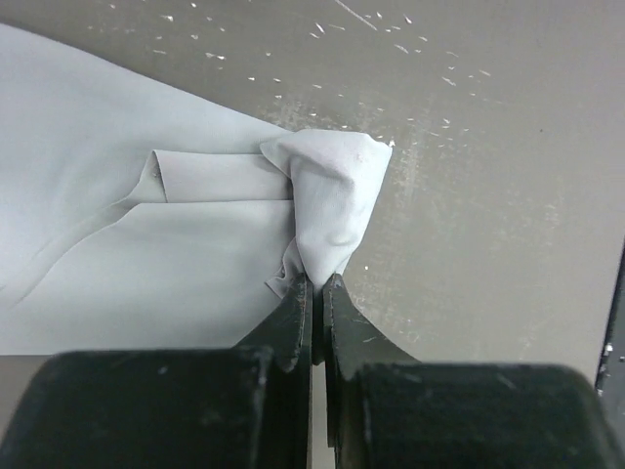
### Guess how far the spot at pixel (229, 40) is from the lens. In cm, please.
15.2 cm

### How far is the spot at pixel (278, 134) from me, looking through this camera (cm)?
15.2 cm

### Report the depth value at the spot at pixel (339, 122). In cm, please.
16.1 cm

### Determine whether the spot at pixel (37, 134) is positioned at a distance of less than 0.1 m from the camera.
No

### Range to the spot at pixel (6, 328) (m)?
0.130 m

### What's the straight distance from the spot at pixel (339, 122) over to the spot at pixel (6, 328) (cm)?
14.4 cm

